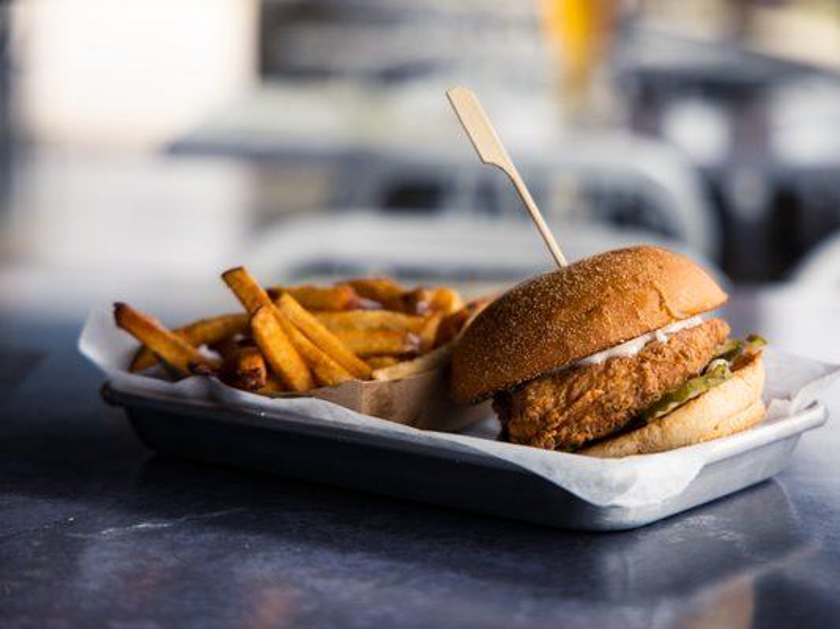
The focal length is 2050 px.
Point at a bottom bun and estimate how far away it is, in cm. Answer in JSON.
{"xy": [695, 418], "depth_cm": 80.7}
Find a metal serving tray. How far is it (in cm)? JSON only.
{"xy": [437, 467], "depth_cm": 79.0}
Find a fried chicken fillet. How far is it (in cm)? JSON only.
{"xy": [604, 391], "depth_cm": 81.6}
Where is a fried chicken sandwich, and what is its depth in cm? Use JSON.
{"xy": [612, 357], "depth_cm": 83.1}
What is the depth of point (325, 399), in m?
0.846
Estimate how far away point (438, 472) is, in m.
0.791
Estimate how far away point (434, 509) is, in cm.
80.2
